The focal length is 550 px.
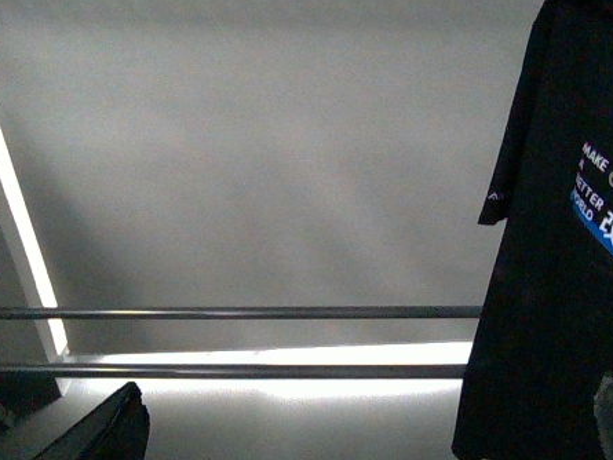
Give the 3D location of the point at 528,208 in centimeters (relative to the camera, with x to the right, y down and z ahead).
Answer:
(28.0, -2.6, 69.2)

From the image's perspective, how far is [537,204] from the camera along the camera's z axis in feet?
2.231

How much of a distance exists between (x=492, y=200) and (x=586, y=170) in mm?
139

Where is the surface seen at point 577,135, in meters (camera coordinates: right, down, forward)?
(0.301, -0.104, 0.611)

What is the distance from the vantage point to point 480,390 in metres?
0.841

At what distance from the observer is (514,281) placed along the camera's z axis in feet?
2.424

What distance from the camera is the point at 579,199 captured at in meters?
0.617

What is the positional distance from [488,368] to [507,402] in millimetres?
64

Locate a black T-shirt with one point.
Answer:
[546, 358]

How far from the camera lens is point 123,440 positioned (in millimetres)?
86

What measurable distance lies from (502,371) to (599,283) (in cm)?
25.6

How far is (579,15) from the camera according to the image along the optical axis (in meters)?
0.587

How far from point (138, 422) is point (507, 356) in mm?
772

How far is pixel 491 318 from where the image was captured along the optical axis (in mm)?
792

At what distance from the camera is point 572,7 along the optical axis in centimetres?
59.2
